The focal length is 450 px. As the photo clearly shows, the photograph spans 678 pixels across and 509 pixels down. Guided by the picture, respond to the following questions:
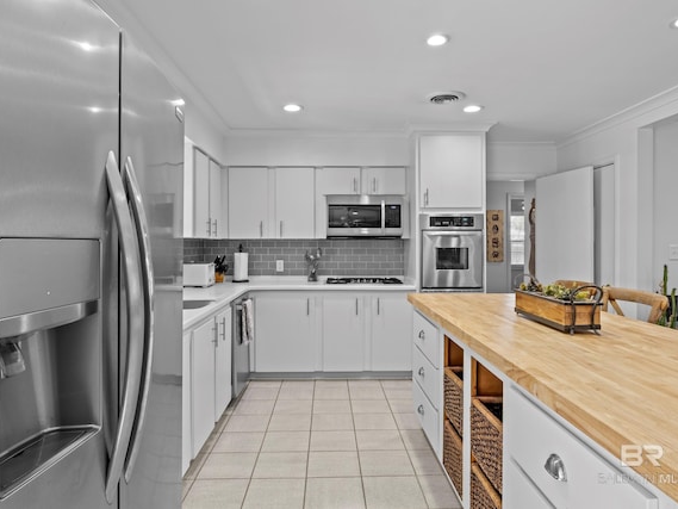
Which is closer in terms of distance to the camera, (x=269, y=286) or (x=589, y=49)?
(x=589, y=49)

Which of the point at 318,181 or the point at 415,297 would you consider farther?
the point at 318,181

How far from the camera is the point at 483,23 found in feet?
7.74

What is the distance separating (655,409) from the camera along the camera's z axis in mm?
939

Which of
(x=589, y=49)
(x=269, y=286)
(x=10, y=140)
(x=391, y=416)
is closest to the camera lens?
(x=10, y=140)

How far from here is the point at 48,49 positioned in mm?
692

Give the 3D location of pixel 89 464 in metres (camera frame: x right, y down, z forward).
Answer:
(-0.45, 0.38, 0.82)

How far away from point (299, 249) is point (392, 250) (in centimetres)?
103

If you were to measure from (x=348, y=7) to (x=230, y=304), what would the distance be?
2303 millimetres

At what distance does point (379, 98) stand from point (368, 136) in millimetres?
1084

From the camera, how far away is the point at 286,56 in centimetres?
280

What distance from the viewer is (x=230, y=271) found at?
4.91 metres

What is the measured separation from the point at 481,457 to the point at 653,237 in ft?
10.8

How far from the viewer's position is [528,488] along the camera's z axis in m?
1.26

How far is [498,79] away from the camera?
3.17m

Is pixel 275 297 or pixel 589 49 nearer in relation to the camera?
pixel 589 49

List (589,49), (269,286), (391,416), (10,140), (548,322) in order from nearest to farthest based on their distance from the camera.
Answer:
(10,140)
(548,322)
(589,49)
(391,416)
(269,286)

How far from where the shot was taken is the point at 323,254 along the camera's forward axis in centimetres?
497

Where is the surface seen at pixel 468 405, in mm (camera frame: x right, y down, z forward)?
(536, 625, 1868)

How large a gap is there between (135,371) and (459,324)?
137 centimetres

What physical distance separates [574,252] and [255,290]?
10.4 ft

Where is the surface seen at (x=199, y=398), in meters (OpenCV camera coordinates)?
(-0.80, 0.83, 2.58)

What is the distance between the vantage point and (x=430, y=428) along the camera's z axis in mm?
2547
